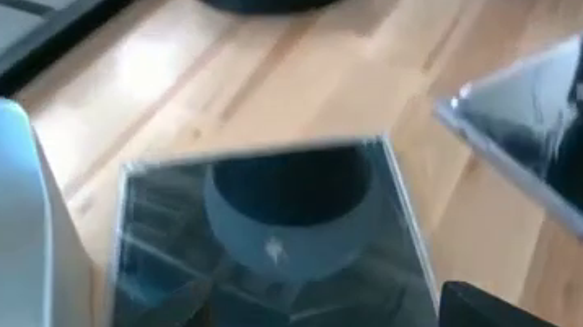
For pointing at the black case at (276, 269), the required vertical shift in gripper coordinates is down.
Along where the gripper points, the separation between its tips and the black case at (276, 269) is 0.14 metres.
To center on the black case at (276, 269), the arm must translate left.
